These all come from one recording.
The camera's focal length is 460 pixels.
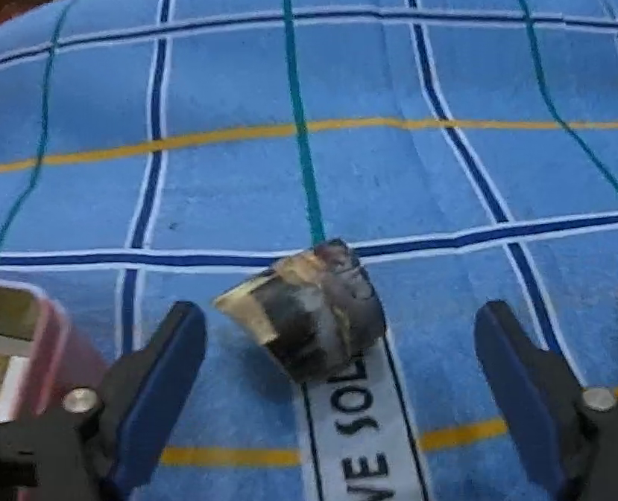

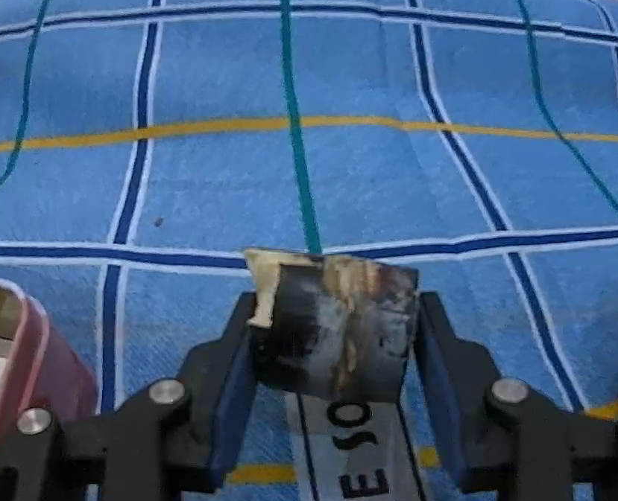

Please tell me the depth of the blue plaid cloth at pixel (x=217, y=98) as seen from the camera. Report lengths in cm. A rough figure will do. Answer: Around 22 cm.
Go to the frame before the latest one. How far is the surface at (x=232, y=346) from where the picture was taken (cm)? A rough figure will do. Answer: Around 16 cm.
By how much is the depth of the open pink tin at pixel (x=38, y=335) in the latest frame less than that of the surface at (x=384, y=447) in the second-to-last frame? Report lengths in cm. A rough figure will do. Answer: 3 cm.
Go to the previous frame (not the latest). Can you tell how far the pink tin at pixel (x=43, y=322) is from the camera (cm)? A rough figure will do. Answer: Around 11 cm.
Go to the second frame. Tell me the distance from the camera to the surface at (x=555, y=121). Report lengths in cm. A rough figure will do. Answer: Around 24 cm.
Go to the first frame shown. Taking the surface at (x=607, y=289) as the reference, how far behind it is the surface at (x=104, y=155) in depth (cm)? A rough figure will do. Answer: Around 7 cm.
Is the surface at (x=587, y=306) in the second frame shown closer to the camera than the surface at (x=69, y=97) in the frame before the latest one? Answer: Yes.
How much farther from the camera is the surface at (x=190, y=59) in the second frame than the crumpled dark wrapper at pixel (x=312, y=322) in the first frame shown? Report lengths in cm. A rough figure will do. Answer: 10 cm.
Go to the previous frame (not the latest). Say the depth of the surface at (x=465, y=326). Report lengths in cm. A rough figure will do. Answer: Around 16 cm.
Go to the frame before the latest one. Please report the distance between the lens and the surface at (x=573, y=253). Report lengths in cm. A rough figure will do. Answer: Around 17 cm.
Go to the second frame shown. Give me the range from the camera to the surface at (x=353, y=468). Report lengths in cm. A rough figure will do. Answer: Around 12 cm.
